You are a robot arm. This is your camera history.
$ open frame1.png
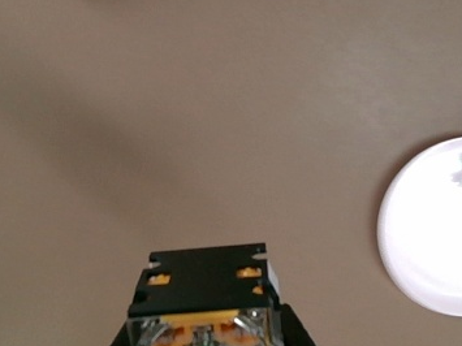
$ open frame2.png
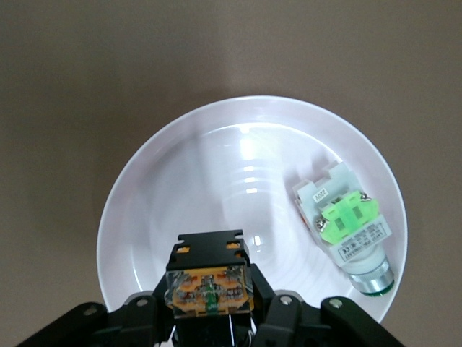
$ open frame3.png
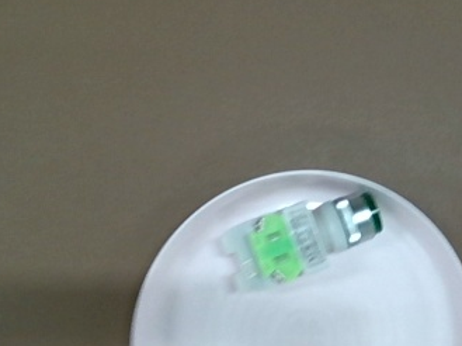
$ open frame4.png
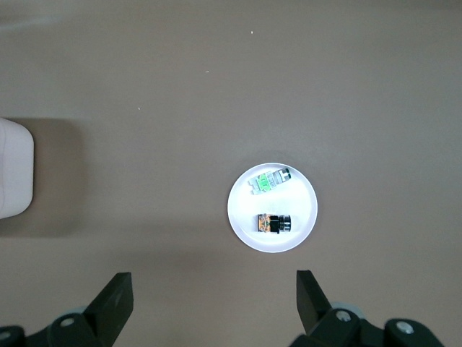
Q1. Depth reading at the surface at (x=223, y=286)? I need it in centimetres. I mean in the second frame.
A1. 11.2

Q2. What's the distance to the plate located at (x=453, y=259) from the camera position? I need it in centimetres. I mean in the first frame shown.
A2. 51.3

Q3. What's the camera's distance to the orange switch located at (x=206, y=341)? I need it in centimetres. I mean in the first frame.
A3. 11.7

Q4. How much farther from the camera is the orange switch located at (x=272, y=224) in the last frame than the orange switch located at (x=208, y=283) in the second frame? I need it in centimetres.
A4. 44.7

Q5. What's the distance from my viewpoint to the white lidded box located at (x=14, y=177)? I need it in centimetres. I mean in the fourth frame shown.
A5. 52.3

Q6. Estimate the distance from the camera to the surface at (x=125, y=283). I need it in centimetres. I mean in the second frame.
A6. 16.5

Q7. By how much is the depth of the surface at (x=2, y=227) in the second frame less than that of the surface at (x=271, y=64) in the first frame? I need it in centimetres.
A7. 33.0

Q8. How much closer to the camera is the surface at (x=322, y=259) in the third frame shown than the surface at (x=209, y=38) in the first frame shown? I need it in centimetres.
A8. 21.8

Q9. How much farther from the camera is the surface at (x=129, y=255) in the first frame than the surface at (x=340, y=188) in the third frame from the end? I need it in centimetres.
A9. 36.7

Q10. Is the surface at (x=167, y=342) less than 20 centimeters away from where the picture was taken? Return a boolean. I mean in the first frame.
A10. true

